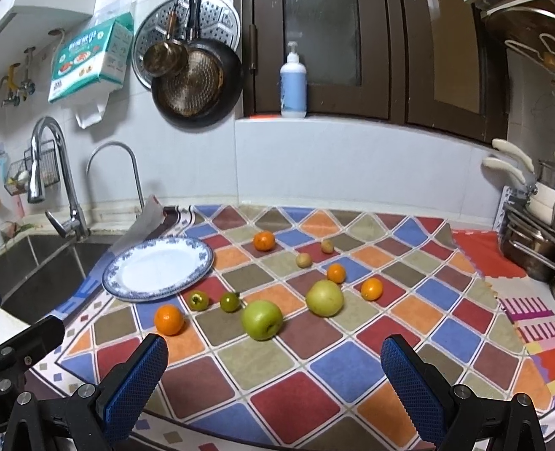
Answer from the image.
is the spot at (57,302) behind the spot at (436,380) depth-wise
(yes/no)

yes

How far into the scene is the spot at (415,121), counting from the camera in cm?

approx. 56.5 cm

So how far is the spot at (433,397) from the spot at (415,121) in cm?

approx. 67.6 cm

Does the camera see the spot at (481,382) at a greater distance than the spot at (193,111)? (yes/no)

no

Tell me how much more distant the spot at (245,274) is than the spot at (433,397). Answer in cm.

approx. 37.4 cm

How far apart, point to point, are the spot at (481,382) and the spot at (57,302) in cm?

approx. 72.0 cm

